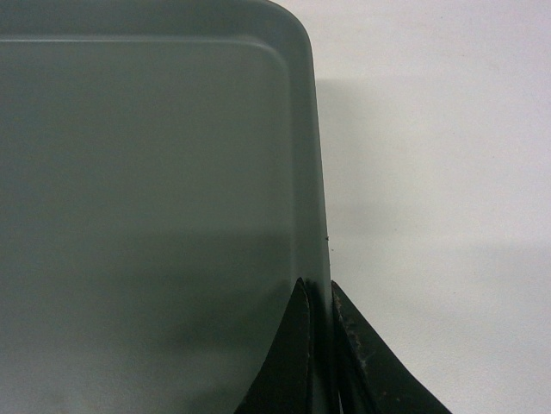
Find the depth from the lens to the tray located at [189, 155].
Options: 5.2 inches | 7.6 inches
5.2 inches
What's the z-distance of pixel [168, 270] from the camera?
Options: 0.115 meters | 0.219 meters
0.115 meters
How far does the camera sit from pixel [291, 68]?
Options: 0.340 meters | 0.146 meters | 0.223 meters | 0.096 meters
0.146 meters
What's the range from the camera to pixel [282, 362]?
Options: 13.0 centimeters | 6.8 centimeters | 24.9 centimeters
6.8 centimeters
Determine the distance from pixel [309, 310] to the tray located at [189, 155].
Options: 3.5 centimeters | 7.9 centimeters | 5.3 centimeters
7.9 centimeters
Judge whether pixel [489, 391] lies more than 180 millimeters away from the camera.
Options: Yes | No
No
